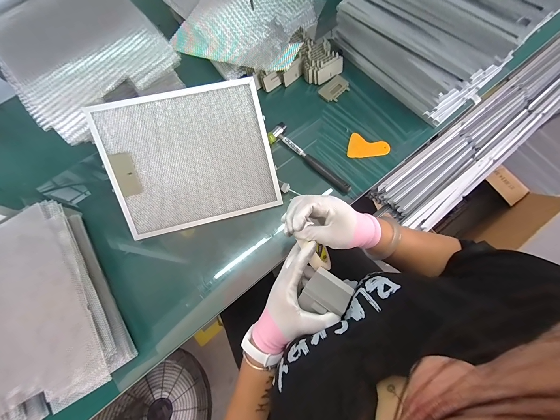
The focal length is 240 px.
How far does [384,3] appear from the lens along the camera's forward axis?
494 millimetres

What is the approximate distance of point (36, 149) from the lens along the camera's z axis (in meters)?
0.697

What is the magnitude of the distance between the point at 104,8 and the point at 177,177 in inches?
17.30

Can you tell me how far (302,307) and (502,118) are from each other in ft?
3.149

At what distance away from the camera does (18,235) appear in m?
0.468

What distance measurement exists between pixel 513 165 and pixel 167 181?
1640 mm

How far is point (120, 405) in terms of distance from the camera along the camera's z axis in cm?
76.0

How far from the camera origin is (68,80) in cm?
46.5

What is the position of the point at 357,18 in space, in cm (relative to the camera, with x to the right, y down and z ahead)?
(18.3, -45.2, 55.9)

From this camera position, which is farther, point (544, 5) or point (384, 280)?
point (544, 5)

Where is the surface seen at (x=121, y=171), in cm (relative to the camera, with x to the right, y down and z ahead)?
(-32.7, -8.0, 49.0)

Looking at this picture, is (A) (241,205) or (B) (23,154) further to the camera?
(B) (23,154)

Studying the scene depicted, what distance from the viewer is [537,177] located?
3.909ft

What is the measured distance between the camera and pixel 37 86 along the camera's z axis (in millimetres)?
459

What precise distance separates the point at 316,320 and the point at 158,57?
555 mm

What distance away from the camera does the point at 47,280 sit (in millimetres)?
468

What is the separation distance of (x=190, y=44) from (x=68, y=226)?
0.504 metres

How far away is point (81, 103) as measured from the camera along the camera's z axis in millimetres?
467

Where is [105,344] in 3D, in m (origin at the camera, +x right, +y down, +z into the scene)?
(-0.302, 0.234, 0.411)

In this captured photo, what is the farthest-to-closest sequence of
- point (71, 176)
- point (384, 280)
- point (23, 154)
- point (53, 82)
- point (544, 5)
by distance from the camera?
point (71, 176), point (23, 154), point (53, 82), point (544, 5), point (384, 280)

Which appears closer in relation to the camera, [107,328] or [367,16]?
[107,328]

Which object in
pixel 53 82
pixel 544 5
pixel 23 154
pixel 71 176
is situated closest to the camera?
pixel 544 5

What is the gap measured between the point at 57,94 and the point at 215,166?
0.323 meters
